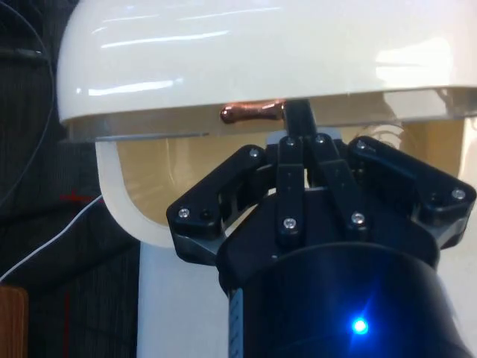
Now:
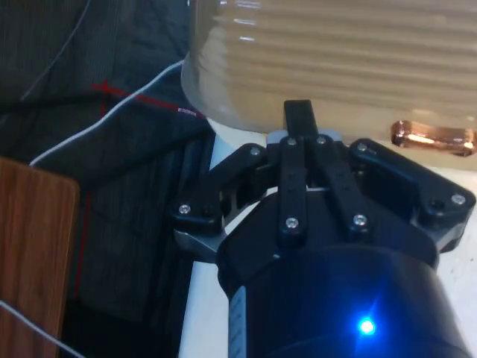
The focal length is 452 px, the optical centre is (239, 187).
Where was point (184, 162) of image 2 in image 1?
hidden
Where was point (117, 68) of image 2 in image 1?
[82, 178]
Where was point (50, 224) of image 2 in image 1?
[4, 333]
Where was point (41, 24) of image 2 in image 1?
[9, 149]
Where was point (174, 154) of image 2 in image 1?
hidden
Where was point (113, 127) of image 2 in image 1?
[84, 233]
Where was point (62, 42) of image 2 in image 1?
[30, 162]
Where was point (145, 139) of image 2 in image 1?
[115, 239]
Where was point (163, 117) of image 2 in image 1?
hidden
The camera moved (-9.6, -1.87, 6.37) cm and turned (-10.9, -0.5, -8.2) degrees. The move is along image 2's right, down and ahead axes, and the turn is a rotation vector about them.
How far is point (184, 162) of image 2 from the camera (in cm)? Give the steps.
Match in image 1: hidden, so can't triangulate
Depth by eye ≈ 138.5 cm
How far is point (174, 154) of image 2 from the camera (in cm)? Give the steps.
Match in image 1: hidden, so can't triangulate
Depth by eye ≈ 138.7 cm
